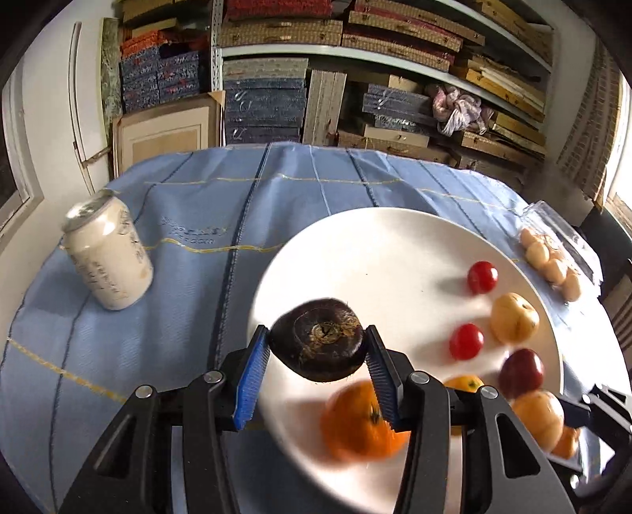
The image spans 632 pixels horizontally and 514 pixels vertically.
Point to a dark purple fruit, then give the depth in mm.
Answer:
(318, 340), 105 mm

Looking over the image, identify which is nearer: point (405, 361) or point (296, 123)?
point (405, 361)

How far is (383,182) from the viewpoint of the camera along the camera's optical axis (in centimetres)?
35.6

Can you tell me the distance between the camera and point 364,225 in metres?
0.215

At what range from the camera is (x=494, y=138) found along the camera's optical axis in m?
0.889

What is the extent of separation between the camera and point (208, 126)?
0.884 metres

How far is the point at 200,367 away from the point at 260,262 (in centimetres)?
10.6

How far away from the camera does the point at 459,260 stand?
8.58 inches

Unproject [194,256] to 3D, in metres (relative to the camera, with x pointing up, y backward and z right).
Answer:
(0.012, -0.212, -0.117)

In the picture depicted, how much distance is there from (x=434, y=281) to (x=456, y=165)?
1212mm

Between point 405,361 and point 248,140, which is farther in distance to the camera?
point 248,140

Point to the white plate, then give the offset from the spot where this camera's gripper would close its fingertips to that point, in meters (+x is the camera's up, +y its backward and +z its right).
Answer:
(356, 245), offset (0.055, -0.078, 0.034)

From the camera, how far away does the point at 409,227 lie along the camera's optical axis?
0.228 m

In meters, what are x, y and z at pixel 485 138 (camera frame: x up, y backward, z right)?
(0.670, -0.888, 0.865)

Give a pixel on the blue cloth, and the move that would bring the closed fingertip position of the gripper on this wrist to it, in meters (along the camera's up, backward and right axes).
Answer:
(178, 206), offset (0.115, -0.139, -0.179)

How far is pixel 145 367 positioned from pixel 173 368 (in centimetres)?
2.4

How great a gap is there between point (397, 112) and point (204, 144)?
92.7 cm

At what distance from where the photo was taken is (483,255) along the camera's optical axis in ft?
0.686

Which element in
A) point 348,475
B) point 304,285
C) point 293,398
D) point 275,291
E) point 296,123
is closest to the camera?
point 348,475

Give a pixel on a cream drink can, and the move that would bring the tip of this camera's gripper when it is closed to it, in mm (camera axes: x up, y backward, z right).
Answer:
(108, 257), offset (43, 5, -148)

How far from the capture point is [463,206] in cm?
34.2
